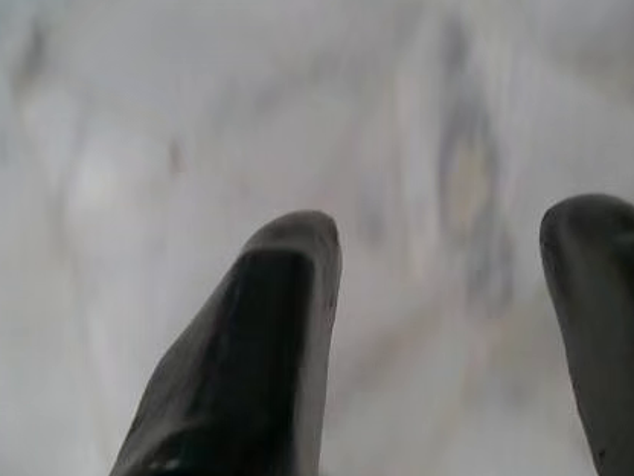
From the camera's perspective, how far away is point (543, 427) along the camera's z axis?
0.635 metres

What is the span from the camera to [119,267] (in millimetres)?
735

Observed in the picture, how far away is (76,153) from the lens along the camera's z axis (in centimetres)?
79.6

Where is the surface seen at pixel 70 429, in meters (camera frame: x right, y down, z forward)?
(-0.268, 0.209, 0.695)

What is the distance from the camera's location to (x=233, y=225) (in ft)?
2.405

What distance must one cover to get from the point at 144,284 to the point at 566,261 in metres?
0.682

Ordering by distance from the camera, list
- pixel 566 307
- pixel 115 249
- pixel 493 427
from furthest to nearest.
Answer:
pixel 115 249
pixel 493 427
pixel 566 307

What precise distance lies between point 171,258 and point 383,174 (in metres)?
0.266

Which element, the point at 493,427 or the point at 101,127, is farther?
the point at 101,127

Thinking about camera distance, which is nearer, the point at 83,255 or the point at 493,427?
the point at 493,427

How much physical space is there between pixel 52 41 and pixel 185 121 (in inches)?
9.04

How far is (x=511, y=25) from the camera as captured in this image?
804 millimetres

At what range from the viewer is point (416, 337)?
66.8 cm

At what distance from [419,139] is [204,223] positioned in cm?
27.6

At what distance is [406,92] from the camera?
0.770m

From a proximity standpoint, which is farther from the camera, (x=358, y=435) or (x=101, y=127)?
(x=101, y=127)

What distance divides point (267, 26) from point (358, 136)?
212mm

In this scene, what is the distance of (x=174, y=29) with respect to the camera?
845 millimetres

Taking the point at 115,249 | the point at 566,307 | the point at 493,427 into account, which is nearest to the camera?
the point at 566,307

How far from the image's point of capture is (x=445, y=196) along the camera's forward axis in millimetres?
715

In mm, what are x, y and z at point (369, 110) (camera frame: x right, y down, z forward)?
(66, -158, 765)

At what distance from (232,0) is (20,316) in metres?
0.484

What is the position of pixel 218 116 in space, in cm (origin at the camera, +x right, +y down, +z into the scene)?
(-12.3, -15.4, 79.3)
